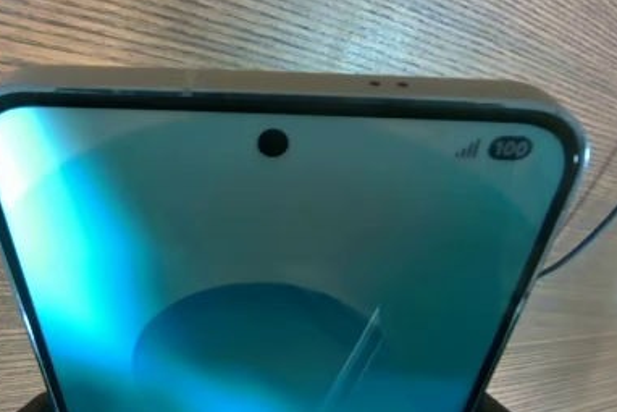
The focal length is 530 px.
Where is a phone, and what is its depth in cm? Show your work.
Location: (277, 230)
Edges: (16, 295), (525, 295)
Size in pixels = 525 - 16 = 509 px
Real size ≈ 6.9 cm
Distance from the camera = focal length × real size / size in pixels = 530 × 6.9 / 509 = 7.2 cm
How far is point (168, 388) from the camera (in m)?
0.081
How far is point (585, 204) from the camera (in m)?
0.297
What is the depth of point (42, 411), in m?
0.088
